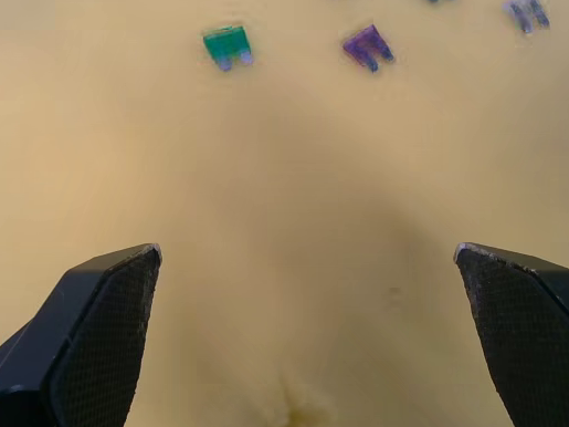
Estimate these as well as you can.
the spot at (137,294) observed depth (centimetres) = 8.8
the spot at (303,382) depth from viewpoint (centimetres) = 13.1
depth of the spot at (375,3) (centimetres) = 21.3
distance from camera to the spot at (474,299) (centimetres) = 9.9
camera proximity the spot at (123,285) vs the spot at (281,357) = spot at (123,285)
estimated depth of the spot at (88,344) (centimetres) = 6.4
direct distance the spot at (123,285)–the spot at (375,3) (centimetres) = 19.3
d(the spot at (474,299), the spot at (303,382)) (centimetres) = 5.9
